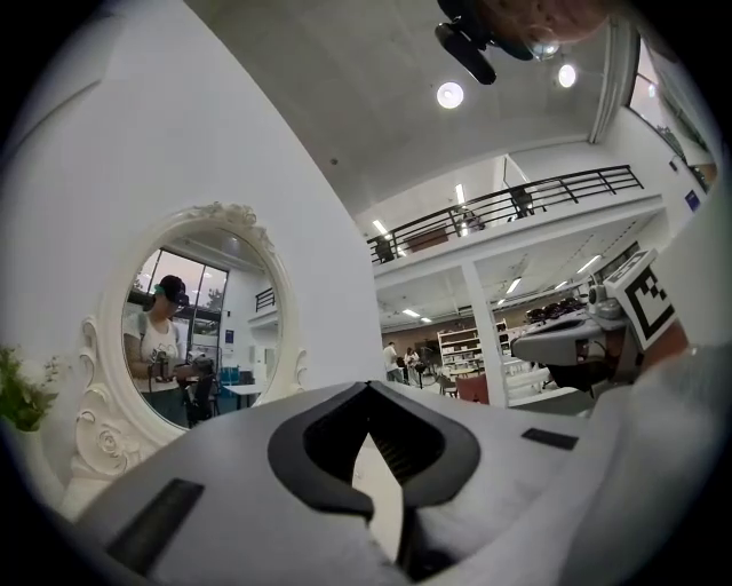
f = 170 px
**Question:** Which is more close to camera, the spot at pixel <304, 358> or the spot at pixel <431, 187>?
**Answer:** That's the spot at pixel <304, 358>.

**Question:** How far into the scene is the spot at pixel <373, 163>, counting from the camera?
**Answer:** That's 3.62 meters.

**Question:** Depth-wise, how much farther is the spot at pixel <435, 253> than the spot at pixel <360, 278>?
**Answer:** Depth difference is 1.83 meters.

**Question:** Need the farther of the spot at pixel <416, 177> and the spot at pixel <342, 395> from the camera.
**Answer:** The spot at pixel <416, 177> is farther.

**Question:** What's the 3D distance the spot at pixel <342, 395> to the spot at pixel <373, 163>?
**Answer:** It's about 4.79 meters.

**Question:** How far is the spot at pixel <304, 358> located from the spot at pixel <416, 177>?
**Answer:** approx 4.87 meters

